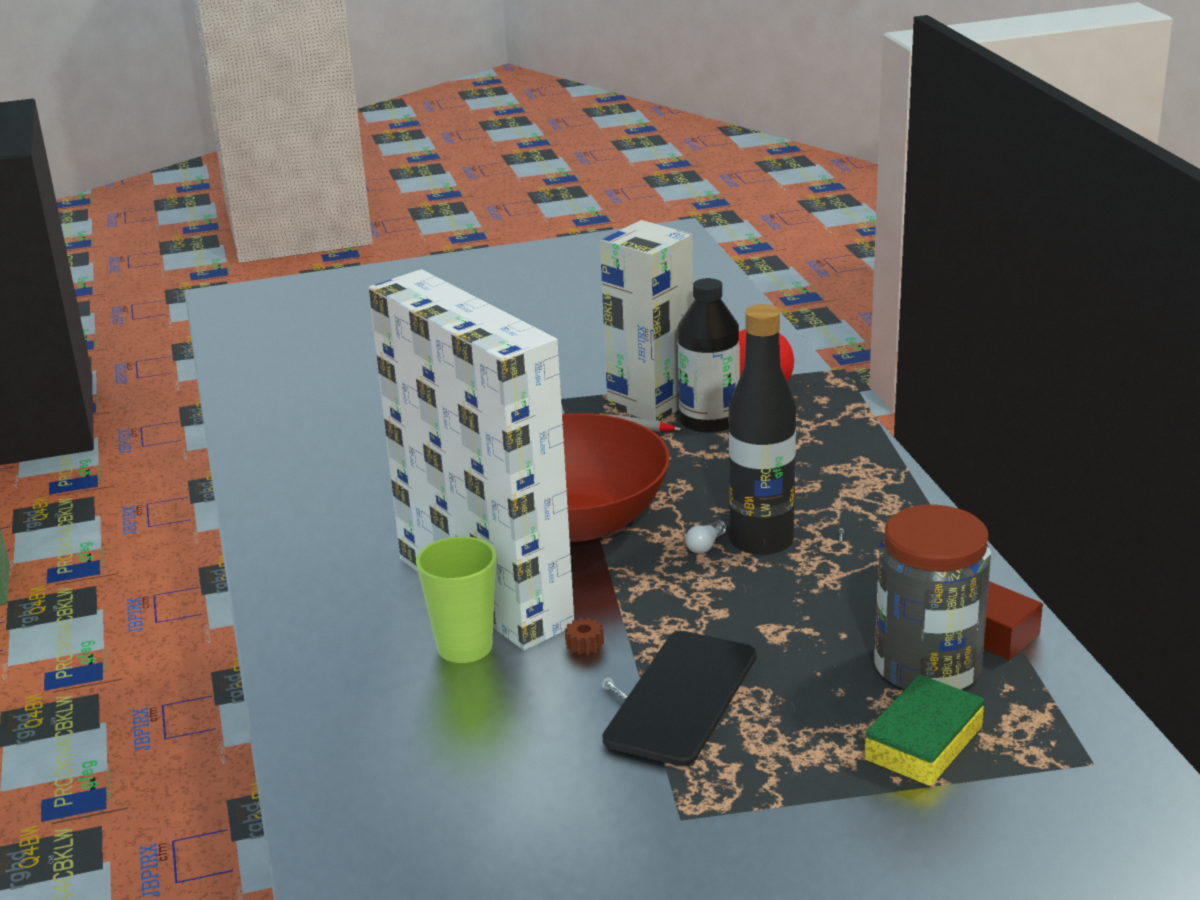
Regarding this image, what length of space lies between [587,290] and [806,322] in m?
1.801

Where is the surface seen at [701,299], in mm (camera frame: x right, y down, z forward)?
(102, -152, 1718)

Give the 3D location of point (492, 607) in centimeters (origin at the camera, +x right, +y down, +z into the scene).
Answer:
(-9.0, 13.2, 142.7)

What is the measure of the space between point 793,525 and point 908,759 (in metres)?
0.343

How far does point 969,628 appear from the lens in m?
1.339

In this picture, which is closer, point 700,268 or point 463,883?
point 463,883

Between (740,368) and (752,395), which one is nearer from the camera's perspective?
(752,395)

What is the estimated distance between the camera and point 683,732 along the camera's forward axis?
1328mm

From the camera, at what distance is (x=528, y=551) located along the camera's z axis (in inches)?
55.37

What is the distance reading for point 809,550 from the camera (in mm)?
1565

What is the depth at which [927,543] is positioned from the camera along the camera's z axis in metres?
1.320

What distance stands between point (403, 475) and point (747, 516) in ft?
1.026

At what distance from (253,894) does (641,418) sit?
37.93 inches

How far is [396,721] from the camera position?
1369 millimetres

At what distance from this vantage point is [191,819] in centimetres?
245.2

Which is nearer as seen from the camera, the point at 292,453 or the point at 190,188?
the point at 292,453

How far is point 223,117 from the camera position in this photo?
410.3cm
